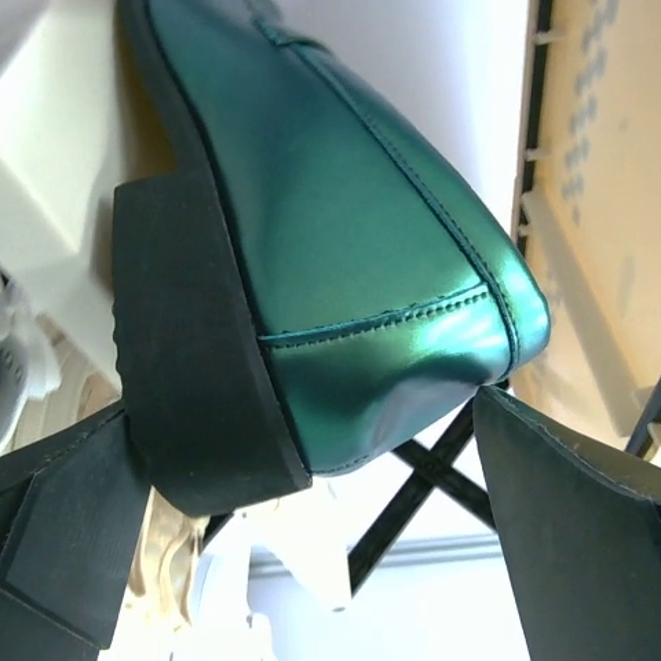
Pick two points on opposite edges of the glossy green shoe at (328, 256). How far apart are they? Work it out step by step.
Real size: about 9.7 cm
Endpoints: (114, 256), (518, 256)
Apparent size = 518 - 114 = 404 px
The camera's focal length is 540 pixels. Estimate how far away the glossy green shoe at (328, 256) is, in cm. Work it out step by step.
Distance = focal length * real size / apparent size = 540 * 9.7 / 404 = 13.0 cm
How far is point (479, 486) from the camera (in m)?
0.493
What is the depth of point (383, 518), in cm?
51.2
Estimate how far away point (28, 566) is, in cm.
8.2
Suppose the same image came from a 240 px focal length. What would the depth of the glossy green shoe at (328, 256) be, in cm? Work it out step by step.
Distance = focal length * real size / apparent size = 240 * 9.7 / 404 = 5.8 cm
